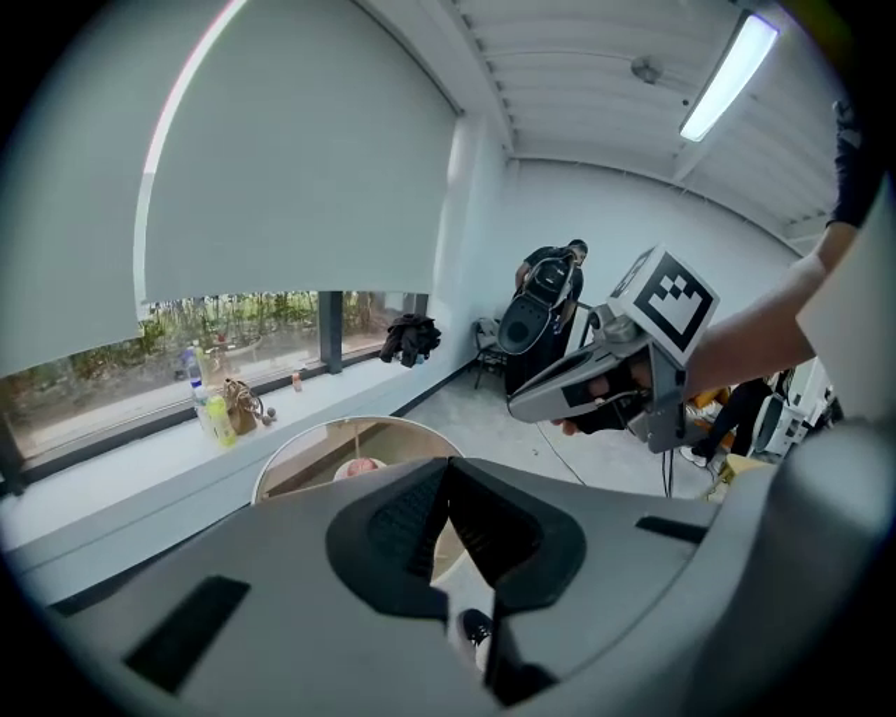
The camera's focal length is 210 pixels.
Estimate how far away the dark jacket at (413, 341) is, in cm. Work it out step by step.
Physical span ≈ 40.0 cm
Edge pixels: (388, 333), (433, 348)
Apparent span = √((433 - 388)² + (348 - 333)²) = 47 px
Depth = focal length × physical span / apparent span = 210 × 40.0 / 47 = 178.7 cm
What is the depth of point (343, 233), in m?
0.975
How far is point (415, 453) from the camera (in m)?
0.786
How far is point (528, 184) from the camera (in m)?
2.202
